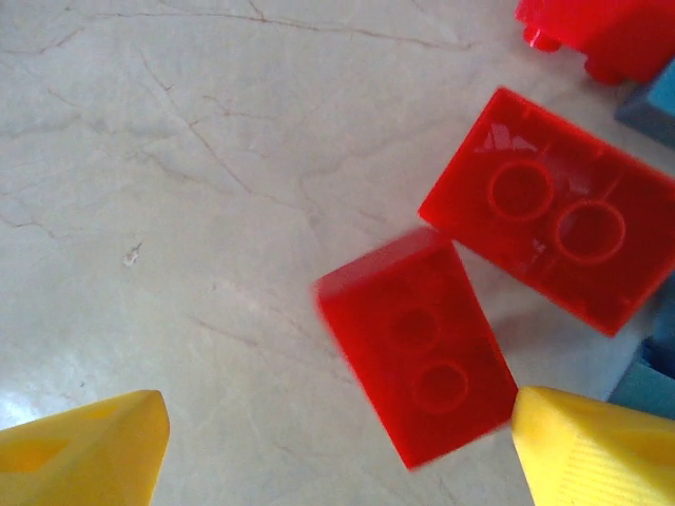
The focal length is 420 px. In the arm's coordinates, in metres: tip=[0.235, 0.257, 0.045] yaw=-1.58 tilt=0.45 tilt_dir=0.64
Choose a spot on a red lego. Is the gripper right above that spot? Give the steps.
Red lego: pixel (402, 311)
Going straight down, the gripper lands at: (352, 388)
Error right in the picture ≈ 0.012 m
Error up in the picture ≈ 0.020 m
Picture right, in the arm's axes = (cos(yaw), sin(yaw)) = (cos(-1.58), sin(-1.58)) = (-0.009, -1.000)
Picture up, in the arm's axes = (-sin(yaw), cos(yaw)) = (1.000, -0.009)
Move = error right × picture right + error up × picture up = 0.012 × (-0.009, -1.000) + 0.020 × (1.000, -0.009) = (0.020, -0.012) m
Target = tip + move = (0.235, 0.257) + (0.020, -0.012) = (0.255, 0.245) m
Distance to move = √(0.020² + (-0.012)²) = 0.023 m
Lined up (within 0.02 m)? 0.023 ≥ 0.02, so no
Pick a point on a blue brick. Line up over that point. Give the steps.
Blue brick: pixel (648, 111)
Going straight down, the gripper lands at: (352, 388)
Error right in the picture ≈ 0.062 m
Error up in the picture ≈ 0.065 m
Picture right, in the arm's axes = (cos(yaw), sin(yaw)) = (cos(-1.58), sin(-1.58)) = (-0.009, -1.000)
Picture up, in the arm's axes = (-sin(yaw), cos(yaw)) = (1.000, -0.009)
Move = error right × picture right + error up × picture up = 0.062 × (-0.009, -1.000) + 0.065 × (1.000, -0.009) = (0.064, -0.063) m
Target = tip + move = (0.235, 0.257) + (0.064, -0.063) = (0.299, 0.194) m
Distance to move = √(0.064² + (-0.063)²) = 0.090 m
Already lined up (within 0.02 m)? 0.090 ≥ 0.02, so no
